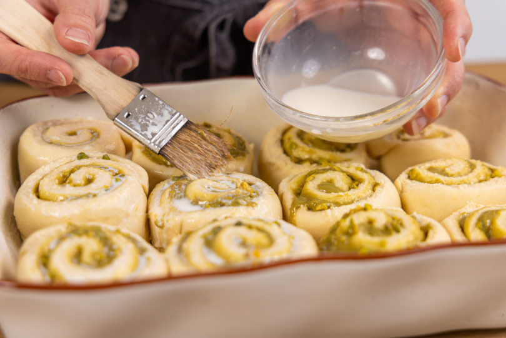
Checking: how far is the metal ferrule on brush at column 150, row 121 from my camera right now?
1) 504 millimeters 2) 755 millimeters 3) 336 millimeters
3)
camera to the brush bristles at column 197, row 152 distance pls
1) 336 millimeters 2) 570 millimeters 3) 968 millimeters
1)
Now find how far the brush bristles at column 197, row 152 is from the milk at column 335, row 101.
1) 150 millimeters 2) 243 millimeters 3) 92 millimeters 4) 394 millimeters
3)
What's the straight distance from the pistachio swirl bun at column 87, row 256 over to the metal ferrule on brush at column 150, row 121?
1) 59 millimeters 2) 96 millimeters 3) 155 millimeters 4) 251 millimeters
2)
